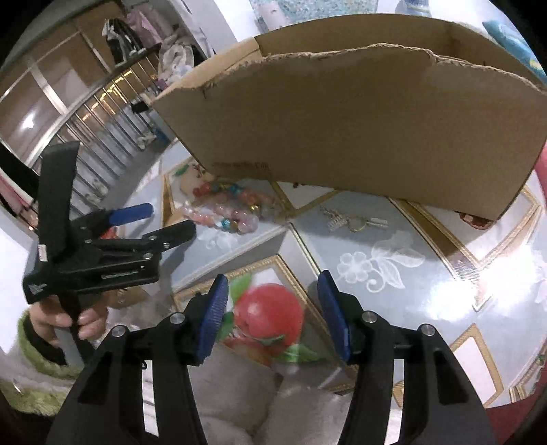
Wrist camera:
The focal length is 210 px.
Taking 3.2 inches as the threshold, is the point at (181, 131) beyond it from the camera?
A: Yes
B: No
-> A
Taking 1 inch as the threshold, is the point at (360, 88) beyond it from the camera?
A: No
B: Yes
-> B
Taking 50 inches as the threshold, is the point at (142, 127) beyond it from the camera?
A: Yes
B: No
-> A
Taking 2 inches as the threshold, is the point at (399, 145) beyond it from the camera?
A: Yes
B: No
-> A
Taking 3 inches as the threshold, is the point at (331, 205) beyond it from the camera?
A: No
B: Yes
-> B
Taking 3 inches as the threshold, is the point at (200, 300) beyond it from the camera?
A: No
B: Yes
-> B
